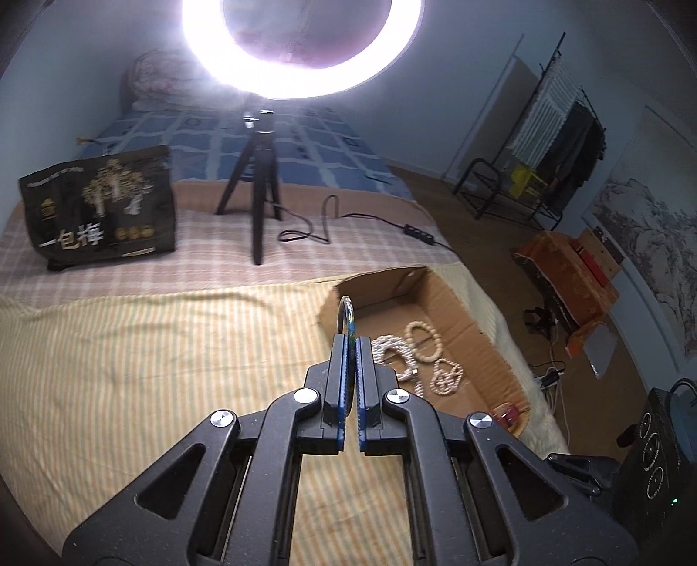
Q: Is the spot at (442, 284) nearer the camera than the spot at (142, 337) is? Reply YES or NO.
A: NO
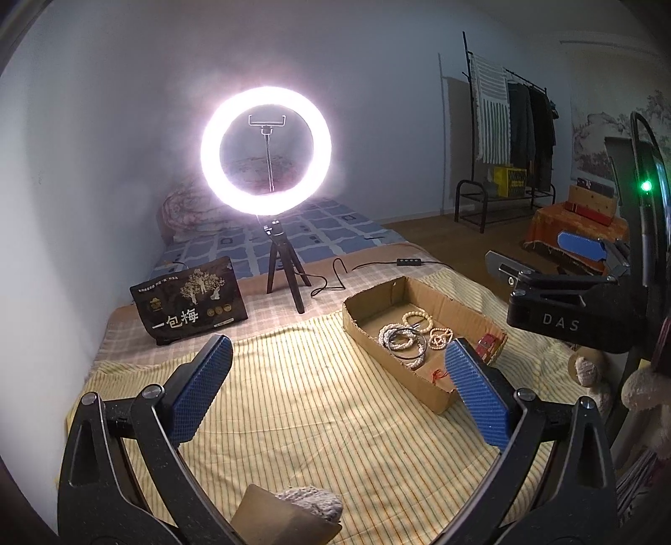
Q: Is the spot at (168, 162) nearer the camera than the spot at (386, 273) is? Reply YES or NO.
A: NO
